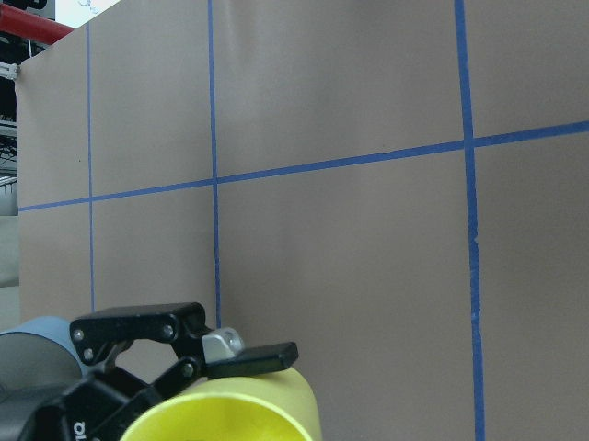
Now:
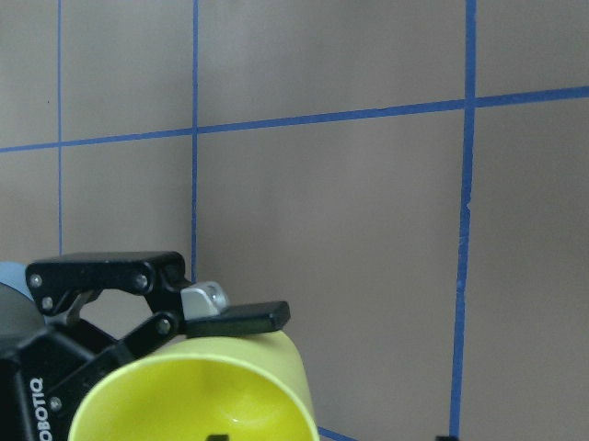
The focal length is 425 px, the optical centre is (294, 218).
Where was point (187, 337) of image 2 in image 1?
[208, 379]
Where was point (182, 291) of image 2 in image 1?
[203, 338]
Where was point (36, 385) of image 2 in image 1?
[79, 428]
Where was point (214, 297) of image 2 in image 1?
[231, 341]
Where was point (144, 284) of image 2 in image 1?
[170, 333]
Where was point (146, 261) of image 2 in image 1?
[171, 313]
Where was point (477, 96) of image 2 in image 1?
[475, 136]
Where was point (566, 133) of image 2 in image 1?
[563, 167]
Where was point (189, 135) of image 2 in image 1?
[209, 185]
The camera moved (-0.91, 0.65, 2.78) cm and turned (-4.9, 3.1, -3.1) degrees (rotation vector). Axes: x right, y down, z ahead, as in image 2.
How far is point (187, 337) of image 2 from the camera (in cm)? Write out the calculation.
In image 1: (208, 379)
Lens distortion: small
Corrected for the turn = (208, 379) rotated by (4.9, -3.1, 3.1) degrees = (179, 335)
Parallax in x = 179 - 187 = -8 px, too small to triangulate
Depth ~ 16.9 cm
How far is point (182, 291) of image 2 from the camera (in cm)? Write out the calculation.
In image 1: (203, 338)
Lens distortion: small
Corrected for the turn = (203, 338) rotated by (4.9, -3.1, 3.1) degrees = (175, 295)
Parallax in x = 175 - 182 = -7 px, too small to triangulate
Depth ~ 16.8 cm
